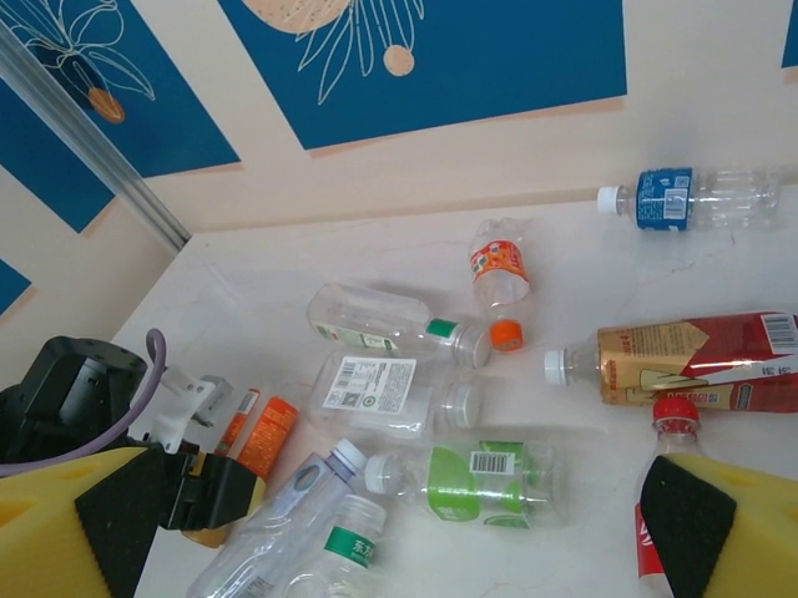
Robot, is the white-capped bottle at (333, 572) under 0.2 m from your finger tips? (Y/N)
N.
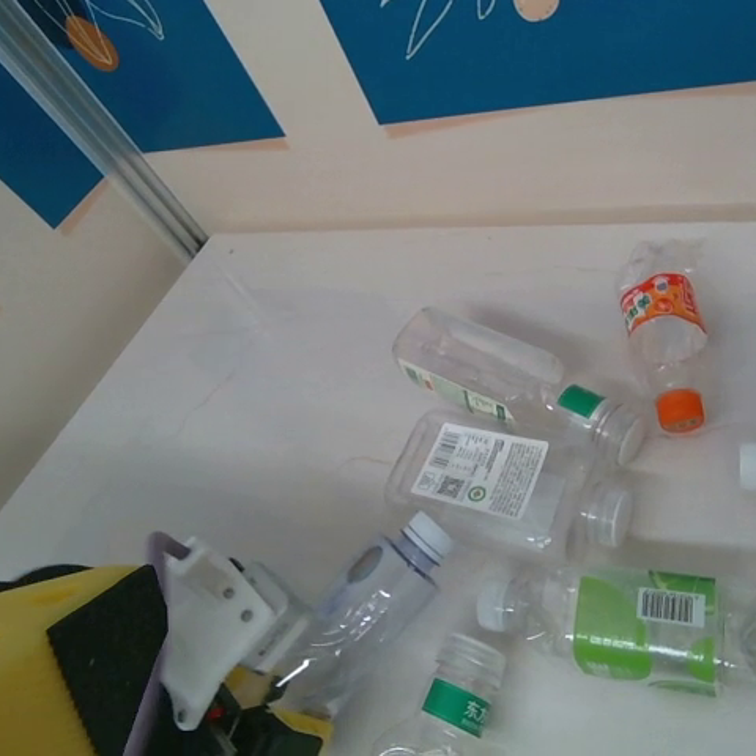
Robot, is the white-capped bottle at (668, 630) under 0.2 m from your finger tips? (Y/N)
N.
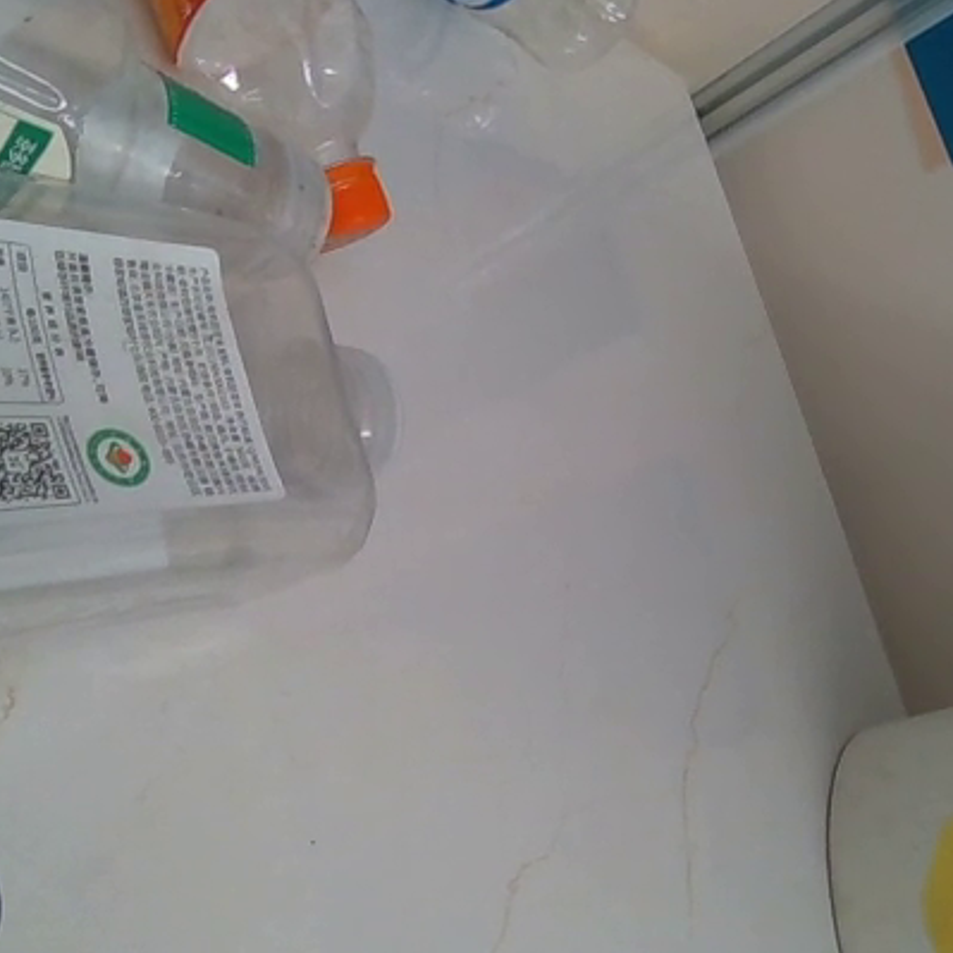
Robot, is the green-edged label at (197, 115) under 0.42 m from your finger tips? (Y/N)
Y.
